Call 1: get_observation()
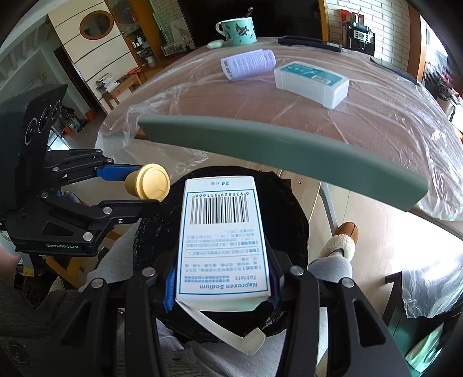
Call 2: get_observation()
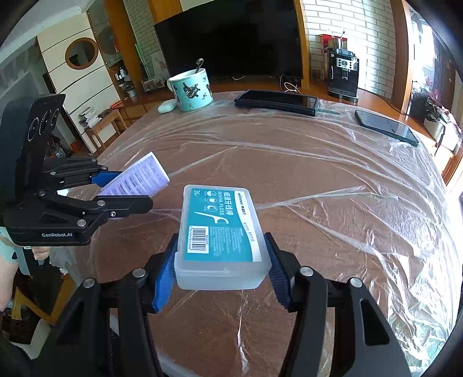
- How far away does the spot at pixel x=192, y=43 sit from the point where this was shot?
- approximately 42.7 inches
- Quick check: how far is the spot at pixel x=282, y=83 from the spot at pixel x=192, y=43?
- approximately 32.9 inches
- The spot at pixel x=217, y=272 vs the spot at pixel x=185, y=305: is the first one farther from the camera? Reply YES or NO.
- NO
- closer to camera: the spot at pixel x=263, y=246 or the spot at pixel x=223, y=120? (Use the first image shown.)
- the spot at pixel x=263, y=246
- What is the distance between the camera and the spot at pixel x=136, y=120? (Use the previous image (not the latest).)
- approximately 8.4 inches
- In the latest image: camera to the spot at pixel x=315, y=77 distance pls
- approximately 45.7 inches
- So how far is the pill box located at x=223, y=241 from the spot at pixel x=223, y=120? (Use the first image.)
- approximately 3.8 inches
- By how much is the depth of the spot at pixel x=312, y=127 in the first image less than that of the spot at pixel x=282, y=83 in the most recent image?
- 35.7 inches
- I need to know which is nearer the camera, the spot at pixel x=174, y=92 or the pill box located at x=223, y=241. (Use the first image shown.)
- the pill box located at x=223, y=241
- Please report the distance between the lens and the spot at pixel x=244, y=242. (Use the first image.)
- approximately 3.4 inches
